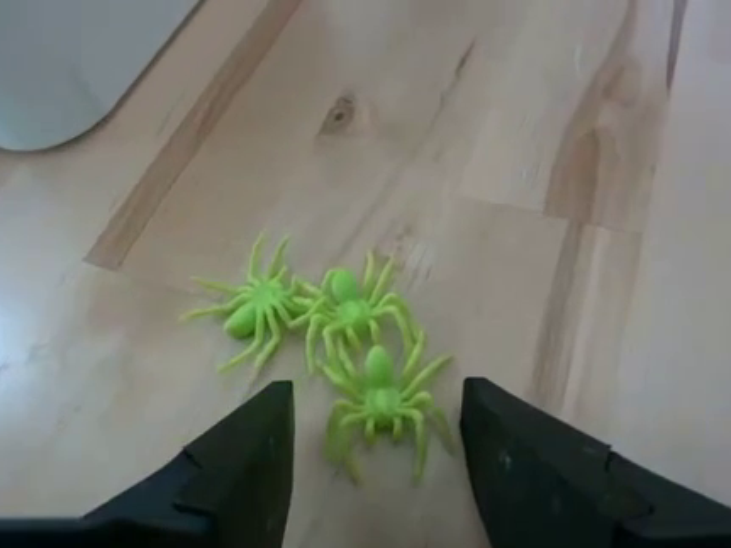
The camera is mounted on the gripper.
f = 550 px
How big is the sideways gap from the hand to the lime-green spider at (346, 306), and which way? The side-to-side move that centers the gripper on the lime-green spider at (346, 306) is 0.7 centimetres to the left.
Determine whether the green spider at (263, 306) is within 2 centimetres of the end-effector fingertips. no
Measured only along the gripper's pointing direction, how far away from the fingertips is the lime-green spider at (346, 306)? The fingertips would draw even with the lime-green spider at (346, 306) after a forward move of 1.2 centimetres.
